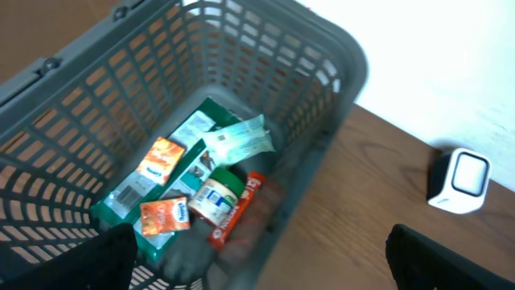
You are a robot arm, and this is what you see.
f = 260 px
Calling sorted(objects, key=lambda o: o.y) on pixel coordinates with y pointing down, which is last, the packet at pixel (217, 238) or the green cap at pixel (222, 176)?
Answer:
The packet
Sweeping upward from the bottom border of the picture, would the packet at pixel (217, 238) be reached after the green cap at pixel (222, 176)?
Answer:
No
